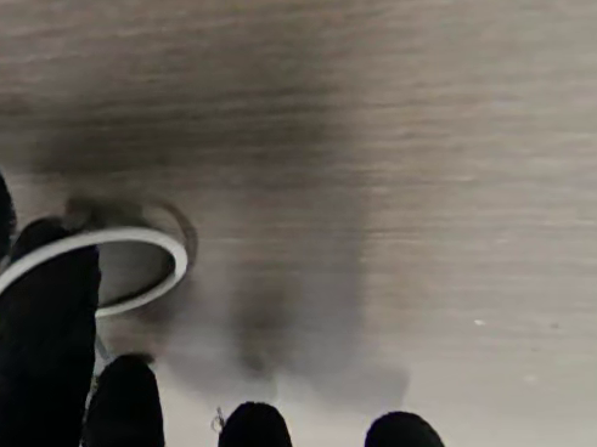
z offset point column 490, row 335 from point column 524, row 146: 4.2 cm.
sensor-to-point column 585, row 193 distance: 11.5 cm.
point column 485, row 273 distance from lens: 13.2 cm.
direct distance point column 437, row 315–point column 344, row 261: 2.5 cm.
